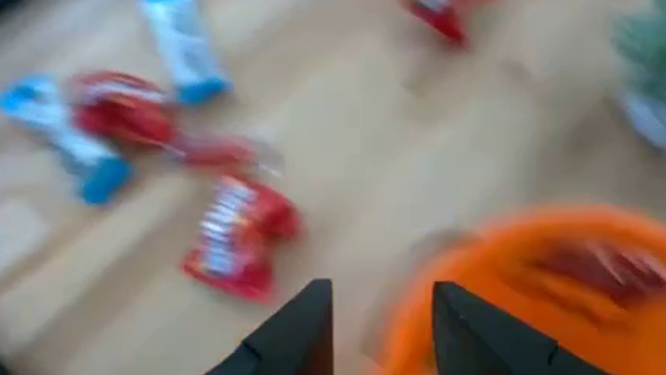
**Question:** distance camera the spot at (x=58, y=128)
I need it in cm.
**Answer:** 30.9 cm.

**Question:** Find the distance between the spot at (x=299, y=80) and the camera. I need it in cm.
**Answer:** 35.1 cm.

**Question:** Camera distance of the spot at (x=585, y=310) (cm)?
**Answer:** 25.2 cm.

**Question:** Please estimate how far the spot at (x=58, y=128) lies from the spot at (x=585, y=310). I need it in cm.
**Answer:** 31.5 cm.

